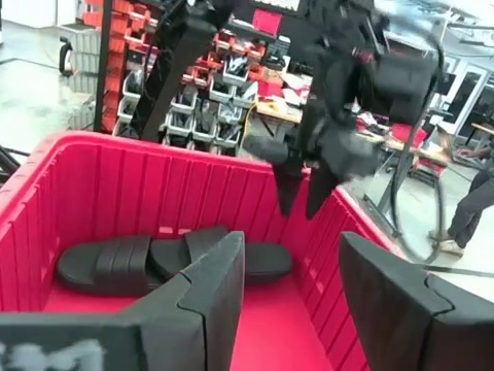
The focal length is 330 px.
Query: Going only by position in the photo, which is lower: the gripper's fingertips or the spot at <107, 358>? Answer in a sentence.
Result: In the photo, the spot at <107, 358> appears lower than the gripper's fingertips.
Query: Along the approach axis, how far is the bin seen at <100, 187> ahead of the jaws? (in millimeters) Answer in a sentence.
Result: The forward offset of the bin seen at <100, 187> from the gripper's fingertips along the gripper's pointing direction is 344 millimeters.
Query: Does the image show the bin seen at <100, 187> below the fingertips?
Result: No.
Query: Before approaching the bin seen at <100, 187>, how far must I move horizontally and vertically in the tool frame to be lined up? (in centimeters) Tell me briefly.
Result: Move the gripper 24 centimeters left and 11 centimeters down.
